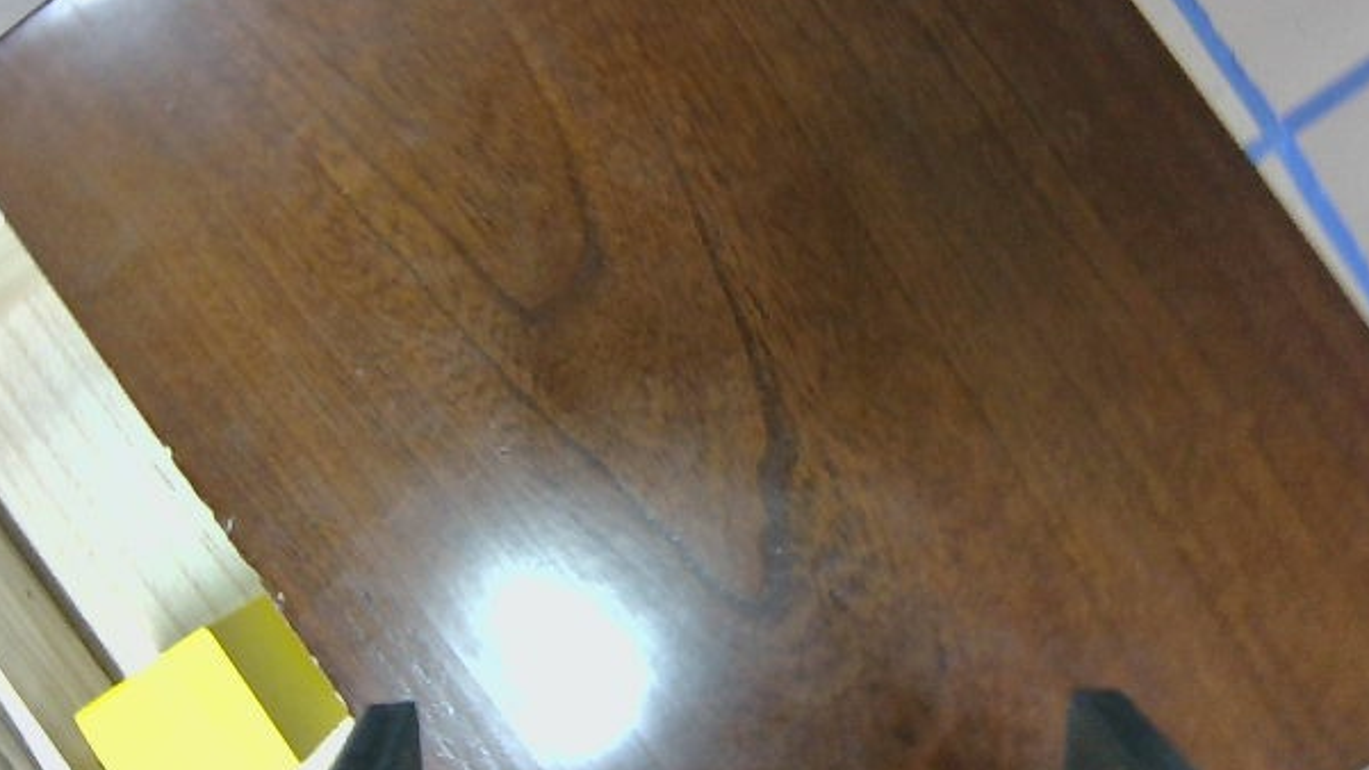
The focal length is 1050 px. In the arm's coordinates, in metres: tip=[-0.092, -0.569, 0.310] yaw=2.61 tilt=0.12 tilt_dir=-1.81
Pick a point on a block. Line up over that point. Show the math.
Block: at (199, 734)
Going straight down, the gripper lands at: (718, 578)
Error right in the image ≈ -0.149 m
Error up in the image ≈ -0.054 m
Image right, in the arm's axes = (cos(yaw), sin(yaw)) = (cos(2.61), sin(2.61)) = (-0.862, 0.507)
Image up, in the arm's axes = (-sin(yaw), cos(yaw)) = (-0.507, -0.862)
Move = error right · image right + error up · image up = -0.149 · (-0.862, 0.507) + (-0.054) · (-0.507, -0.862) = (0.156, -0.029) m
Target = tip + move = (-0.092, -0.569) + (0.156, -0.029) = (0.064, -0.598) m
Distance to move = √(0.156² + (-0.029)²) = 0.159 m
Already lined up (within 0.02 m)? 0.159 ≥ 0.02, so no
